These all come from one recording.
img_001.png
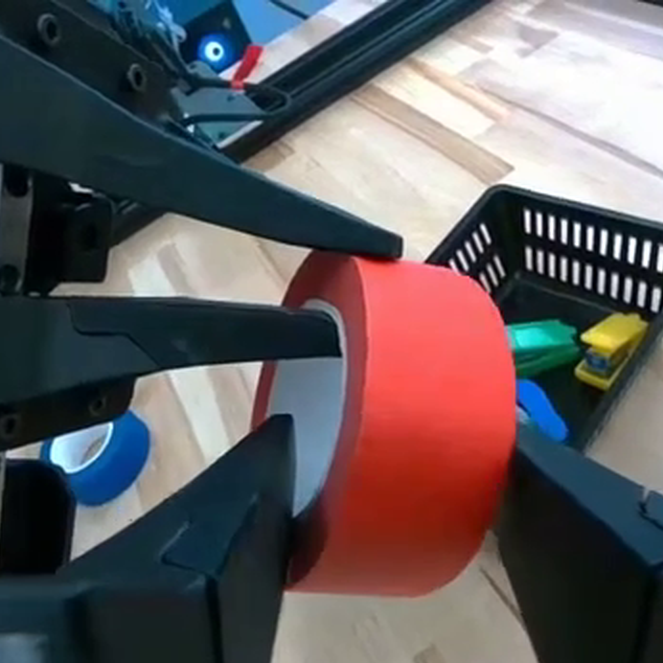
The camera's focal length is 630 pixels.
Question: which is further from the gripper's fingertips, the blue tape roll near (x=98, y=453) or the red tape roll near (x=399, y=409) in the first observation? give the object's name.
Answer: the blue tape roll

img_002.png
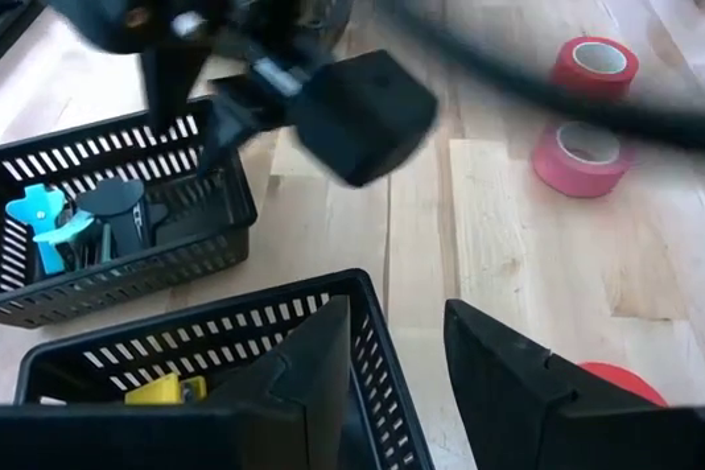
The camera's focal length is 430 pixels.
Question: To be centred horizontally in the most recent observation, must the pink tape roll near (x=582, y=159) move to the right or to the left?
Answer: left

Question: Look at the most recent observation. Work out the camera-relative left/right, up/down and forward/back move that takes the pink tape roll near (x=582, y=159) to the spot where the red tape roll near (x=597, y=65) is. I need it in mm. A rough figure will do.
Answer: 43 mm right, then 89 mm up, then 58 mm forward

